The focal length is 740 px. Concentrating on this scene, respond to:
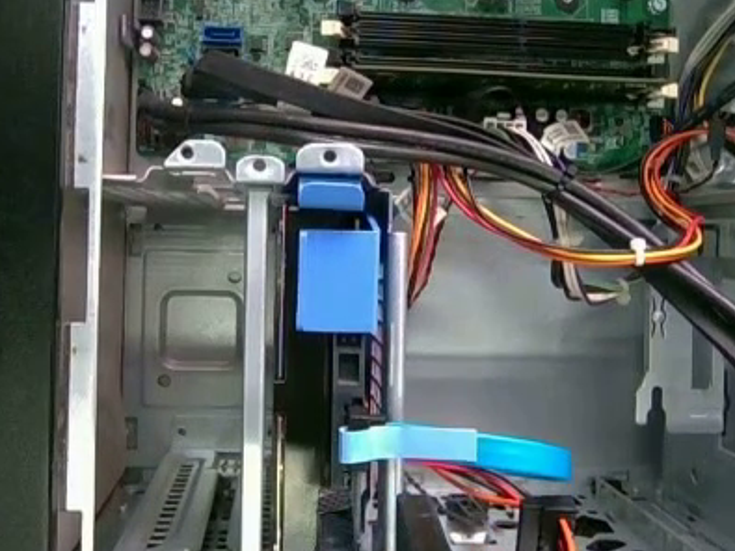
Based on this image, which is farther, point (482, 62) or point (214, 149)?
point (482, 62)

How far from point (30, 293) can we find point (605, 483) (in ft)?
0.879

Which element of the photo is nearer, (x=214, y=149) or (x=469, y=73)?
(x=214, y=149)

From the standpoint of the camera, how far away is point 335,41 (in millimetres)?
320

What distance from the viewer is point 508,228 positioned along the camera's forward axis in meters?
0.267

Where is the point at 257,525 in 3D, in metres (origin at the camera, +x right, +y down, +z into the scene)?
(-0.028, 0.064, 0.192)

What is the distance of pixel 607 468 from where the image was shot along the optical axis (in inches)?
14.34

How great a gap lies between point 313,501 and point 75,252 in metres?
0.088

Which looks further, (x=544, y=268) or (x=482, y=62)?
(x=544, y=268)

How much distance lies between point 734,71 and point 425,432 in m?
0.270

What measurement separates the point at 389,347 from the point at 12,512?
99mm

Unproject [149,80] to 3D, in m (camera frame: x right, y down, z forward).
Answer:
(-0.096, -0.085, 0.315)

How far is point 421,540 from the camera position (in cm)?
13.0

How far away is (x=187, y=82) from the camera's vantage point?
29.3cm

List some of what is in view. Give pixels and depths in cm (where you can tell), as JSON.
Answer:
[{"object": "disk", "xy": [337, 282], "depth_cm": 18.8}, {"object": "blue flat cable", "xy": [454, 449]}]

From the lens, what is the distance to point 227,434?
1.107 ft

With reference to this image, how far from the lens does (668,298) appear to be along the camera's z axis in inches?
10.53

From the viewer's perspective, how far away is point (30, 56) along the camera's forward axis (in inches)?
6.34
